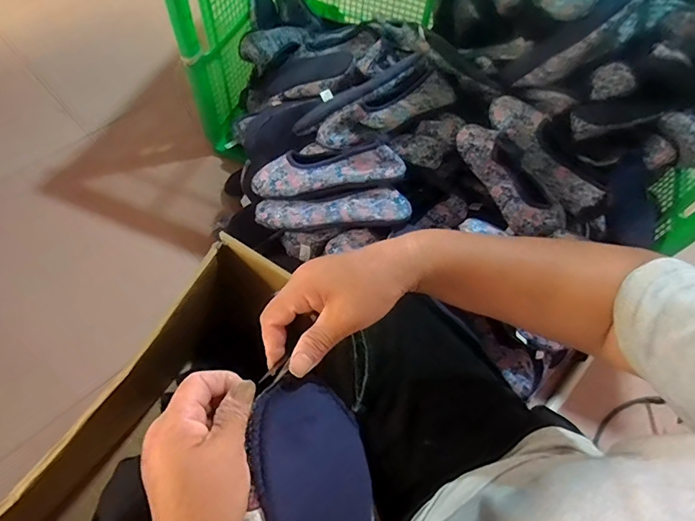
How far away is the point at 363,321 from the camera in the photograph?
0.332 metres

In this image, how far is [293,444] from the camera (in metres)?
0.327

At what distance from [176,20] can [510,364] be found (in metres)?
0.885

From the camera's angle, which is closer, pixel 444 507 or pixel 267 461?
pixel 267 461

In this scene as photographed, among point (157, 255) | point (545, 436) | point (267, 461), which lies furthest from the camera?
point (157, 255)

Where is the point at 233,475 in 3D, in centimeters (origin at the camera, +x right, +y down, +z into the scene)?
(-7.0, 13.3, 28.1)

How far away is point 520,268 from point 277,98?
81.1 centimetres

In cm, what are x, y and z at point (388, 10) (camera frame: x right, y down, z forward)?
(11.1, -69.1, 126.4)

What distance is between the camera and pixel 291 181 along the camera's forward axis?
2.495 ft

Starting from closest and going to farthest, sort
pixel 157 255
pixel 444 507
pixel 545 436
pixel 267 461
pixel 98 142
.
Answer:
1. pixel 267 461
2. pixel 444 507
3. pixel 545 436
4. pixel 157 255
5. pixel 98 142

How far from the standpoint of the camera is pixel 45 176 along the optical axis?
1106 millimetres

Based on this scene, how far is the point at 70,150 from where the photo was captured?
3.759ft

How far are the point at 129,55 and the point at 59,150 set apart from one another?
70.7 cm

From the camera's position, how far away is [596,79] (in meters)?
0.826

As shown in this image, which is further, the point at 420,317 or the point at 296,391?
the point at 420,317

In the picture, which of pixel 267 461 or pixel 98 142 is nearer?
pixel 267 461

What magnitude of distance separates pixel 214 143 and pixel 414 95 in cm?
56.7

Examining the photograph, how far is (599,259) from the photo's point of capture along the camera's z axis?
37.0cm

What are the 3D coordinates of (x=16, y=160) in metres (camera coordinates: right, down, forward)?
(-0.827, -0.250, 1.124)

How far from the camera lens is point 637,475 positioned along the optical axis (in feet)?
0.943

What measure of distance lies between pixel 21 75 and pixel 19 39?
0.423 m

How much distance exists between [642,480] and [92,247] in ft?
3.633

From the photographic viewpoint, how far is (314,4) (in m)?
1.327
